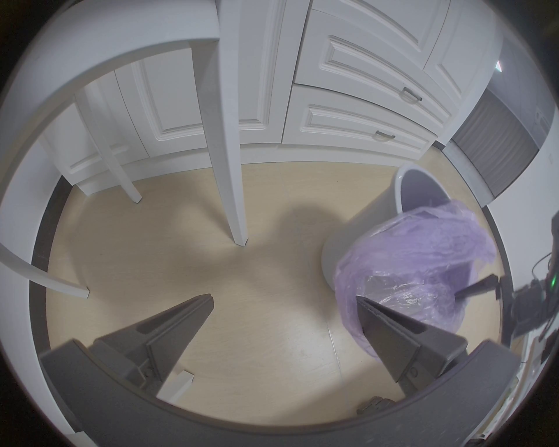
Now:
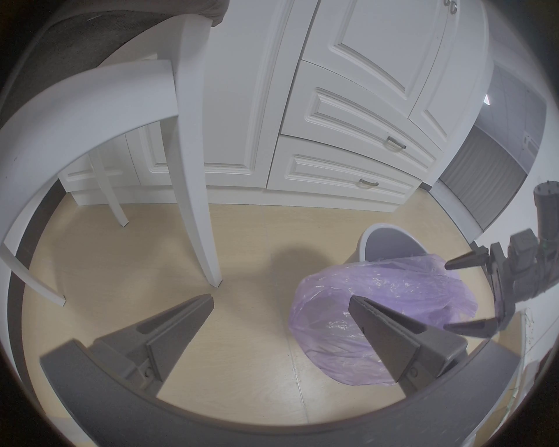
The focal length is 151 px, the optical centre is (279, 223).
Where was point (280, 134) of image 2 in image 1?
[294, 84]
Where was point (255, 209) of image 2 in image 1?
[270, 166]
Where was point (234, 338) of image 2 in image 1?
[266, 294]
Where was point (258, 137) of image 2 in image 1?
[270, 89]
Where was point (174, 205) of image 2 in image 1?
[187, 172]
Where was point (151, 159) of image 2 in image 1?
[157, 126]
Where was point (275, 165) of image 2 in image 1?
[289, 117]
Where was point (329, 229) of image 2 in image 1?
[347, 183]
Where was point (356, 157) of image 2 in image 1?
[373, 108]
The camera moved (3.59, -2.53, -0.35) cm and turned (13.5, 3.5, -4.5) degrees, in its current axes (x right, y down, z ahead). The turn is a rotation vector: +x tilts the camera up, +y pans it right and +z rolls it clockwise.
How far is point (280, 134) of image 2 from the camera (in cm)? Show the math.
Match in image 1: (294, 84)
Lens distortion: too large to triangulate
Estimated depth: about 35.2 cm
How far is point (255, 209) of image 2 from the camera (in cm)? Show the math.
Match in image 1: (270, 166)
Lens distortion: small
Without the rotation = (270, 166) rotated by (-13.5, -3.5, 4.5) degrees = (264, 203)
Shift in x = 264 - 255 = 9 px, too small to triangulate
Estimated depth: about 53.0 cm
